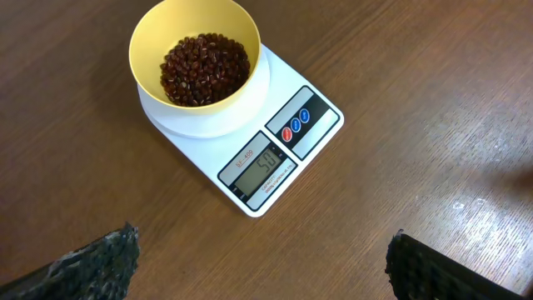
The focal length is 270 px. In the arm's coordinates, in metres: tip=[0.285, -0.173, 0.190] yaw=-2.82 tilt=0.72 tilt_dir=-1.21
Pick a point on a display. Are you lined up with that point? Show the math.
Display: at (267, 162)
Going straight down, the gripper lands at: (270, 231)
Error right in the picture ≈ -0.003 m
Error up in the picture ≈ 0.072 m
Picture right, in the arm's axes = (cos(yaw), sin(yaw)) = (cos(-2.82), sin(-2.82)) = (-0.949, -0.316)
Picture up, in the arm's axes = (-sin(yaw), cos(yaw)) = (0.316, -0.949)
Move = error right · picture right + error up · picture up = -0.003 · (-0.949, -0.316) + 0.072 · (0.316, -0.949) = (0.026, -0.067) m
Target = tip + move = (0.285, -0.173) + (0.026, -0.067) = (0.311, -0.240) m
Length of the move = √(0.026² + (-0.067)²) = 0.072 m
Lined up (within 0.02 m)? 0.072 ≥ 0.02, so no
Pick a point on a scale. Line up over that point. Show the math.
Scale: at (252, 144)
Going straight down, the gripper lands at: (270, 231)
Error right in the picture ≈ -0.020 m
Error up in the picture ≈ 0.090 m
Picture right, in the arm's axes = (cos(yaw), sin(yaw)) = (cos(-2.82), sin(-2.82)) = (-0.949, -0.316)
Picture up, in the arm's axes = (-sin(yaw), cos(yaw)) = (0.316, -0.949)
Move = error right · picture right + error up · picture up = -0.020 · (-0.949, -0.316) + 0.090 · (0.316, -0.949) = (0.047, -0.079) m
Target = tip + move = (0.285, -0.173) + (0.047, -0.079) = (0.332, -0.252) m
Length of the move = √(0.047² + (-0.079)²) = 0.092 m
Already lined up (within 0.02 m)? 0.092 ≥ 0.02, so no
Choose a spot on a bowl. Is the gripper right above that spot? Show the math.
Bowl: at (178, 19)
Going straight down, the gripper lands at: (270, 231)
Error right in the picture ≈ -0.094 m
Error up in the picture ≈ 0.207 m
Picture right, in the arm's axes = (cos(yaw), sin(yaw)) = (cos(-2.82), sin(-2.82)) = (-0.949, -0.316)
Picture up, in the arm's axes = (-sin(yaw), cos(yaw)) = (0.316, -0.949)
Move = error right · picture right + error up · picture up = -0.094 · (-0.949, -0.316) + 0.207 · (0.316, -0.949) = (0.155, -0.167) m
Target = tip + move = (0.285, -0.173) + (0.155, -0.167) = (0.440, -0.340) m
Length of the move = √(0.155² + (-0.167)²) = 0.228 m
Lined up (within 0.02 m)? 0.228 ≥ 0.02, so no
